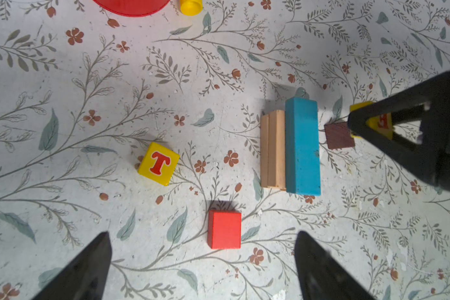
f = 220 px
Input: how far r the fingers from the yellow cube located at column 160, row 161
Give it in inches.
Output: About 4.4 inches.
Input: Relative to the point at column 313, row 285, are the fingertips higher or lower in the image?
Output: Higher.
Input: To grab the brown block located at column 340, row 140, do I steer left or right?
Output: Right.
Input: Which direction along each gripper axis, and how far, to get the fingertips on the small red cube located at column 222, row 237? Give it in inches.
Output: Right 0.8 inches; down 3.8 inches; forward 2.9 inches.
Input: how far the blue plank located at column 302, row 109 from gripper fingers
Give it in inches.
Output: About 6.9 inches.
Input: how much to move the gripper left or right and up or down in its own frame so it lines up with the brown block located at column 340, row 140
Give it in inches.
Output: Right 6.9 inches; down 2.1 inches.
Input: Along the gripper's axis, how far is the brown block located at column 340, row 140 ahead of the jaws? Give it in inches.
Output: About 6.6 inches.
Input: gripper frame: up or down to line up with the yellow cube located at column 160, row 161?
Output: Down.
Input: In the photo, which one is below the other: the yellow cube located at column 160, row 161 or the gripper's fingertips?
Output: The gripper's fingertips.
